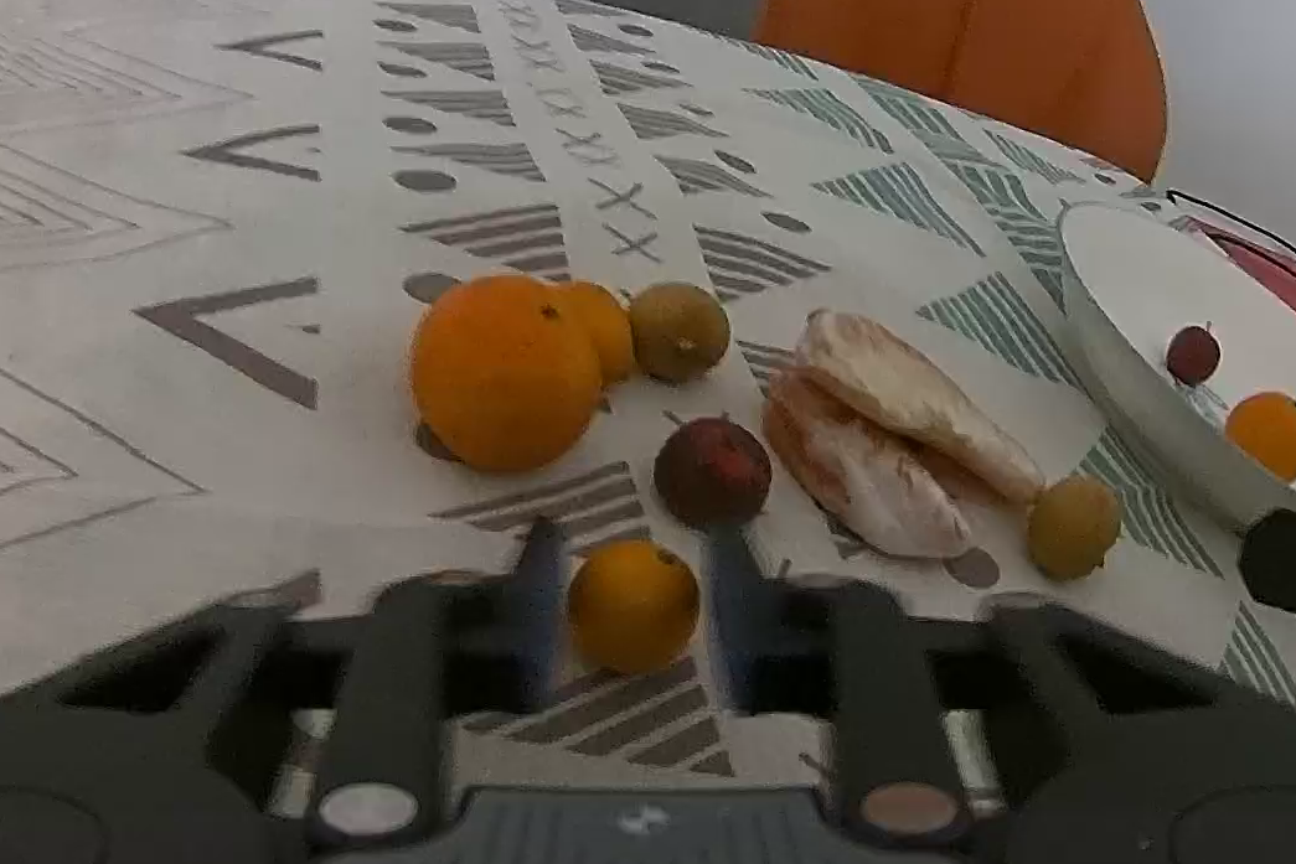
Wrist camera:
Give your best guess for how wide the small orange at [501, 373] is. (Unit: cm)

My estimate is 3.7 centimeters.

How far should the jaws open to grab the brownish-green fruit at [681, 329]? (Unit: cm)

I'd put it at 2.4 centimeters.

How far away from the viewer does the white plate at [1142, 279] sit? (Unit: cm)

Looks like 36.8 centimeters.

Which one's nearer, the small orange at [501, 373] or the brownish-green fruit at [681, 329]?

The small orange, by the look of it.

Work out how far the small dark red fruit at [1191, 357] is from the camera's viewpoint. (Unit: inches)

It's 13.1 inches away.

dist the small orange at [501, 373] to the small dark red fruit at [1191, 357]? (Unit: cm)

roughly 29.8 centimeters

